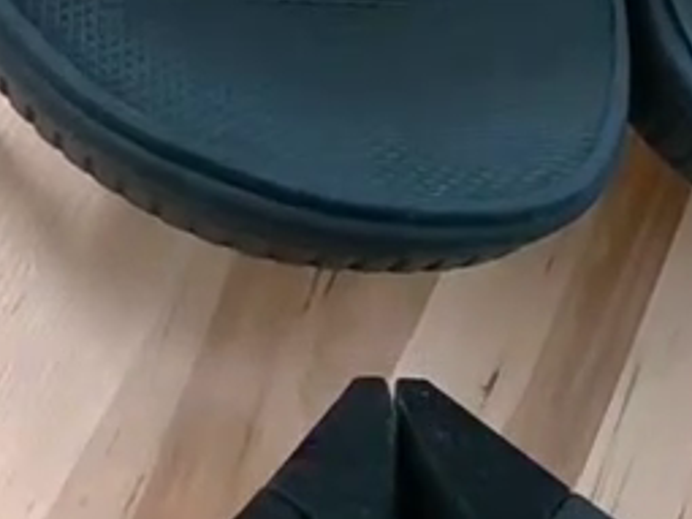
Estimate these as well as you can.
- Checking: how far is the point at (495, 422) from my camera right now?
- 17.5cm
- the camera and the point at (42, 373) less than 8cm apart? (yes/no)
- No
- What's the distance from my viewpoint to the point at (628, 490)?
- 18.0cm
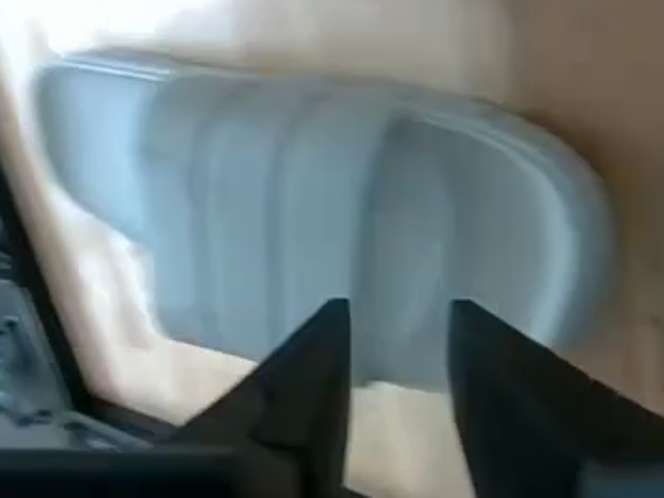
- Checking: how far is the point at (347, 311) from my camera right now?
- 10.0cm
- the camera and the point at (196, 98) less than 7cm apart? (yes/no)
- No
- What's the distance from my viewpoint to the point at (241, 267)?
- 18.3cm
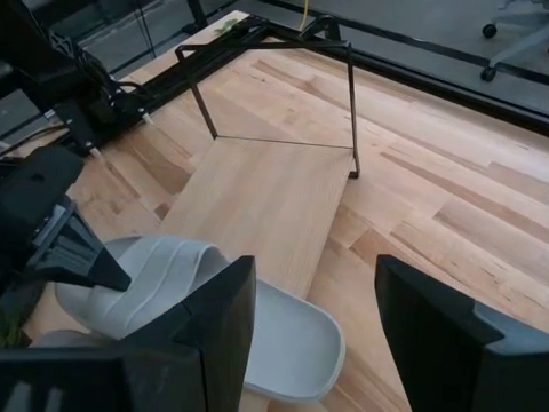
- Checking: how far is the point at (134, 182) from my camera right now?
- 58.0cm
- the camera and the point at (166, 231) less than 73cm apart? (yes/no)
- Yes
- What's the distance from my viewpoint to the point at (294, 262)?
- 36.8cm
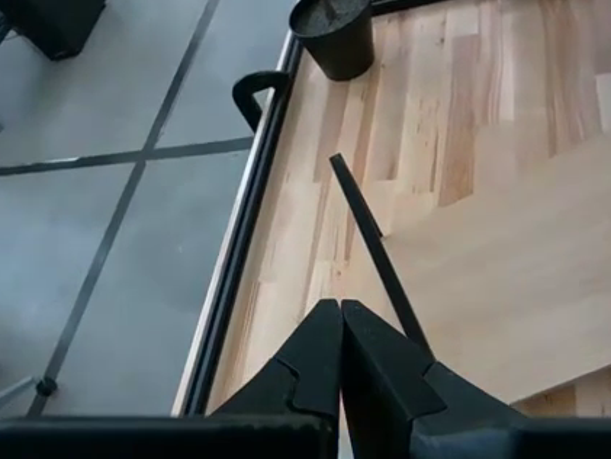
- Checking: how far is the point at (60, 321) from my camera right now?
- 202.1cm
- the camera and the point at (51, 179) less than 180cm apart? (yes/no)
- No
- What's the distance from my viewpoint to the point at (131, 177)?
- 234.9cm
